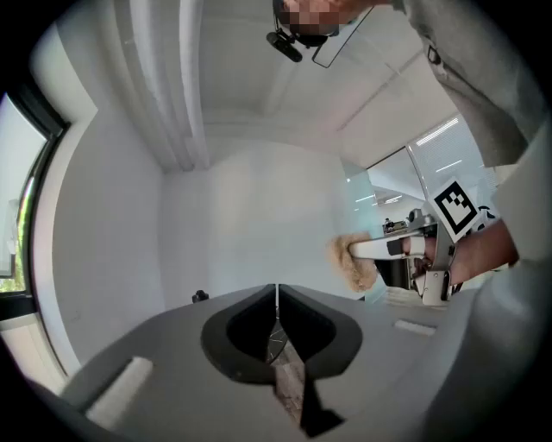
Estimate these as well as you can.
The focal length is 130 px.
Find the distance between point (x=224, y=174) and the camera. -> Estimated at 1.33 m.
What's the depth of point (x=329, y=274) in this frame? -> Roughly 1.39 m from the viewpoint.
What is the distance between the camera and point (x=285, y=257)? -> About 1.30 m.
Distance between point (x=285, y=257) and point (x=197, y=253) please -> My estimate is 0.85 m.
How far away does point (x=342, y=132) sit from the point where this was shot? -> Somewhere near 1.94 m.
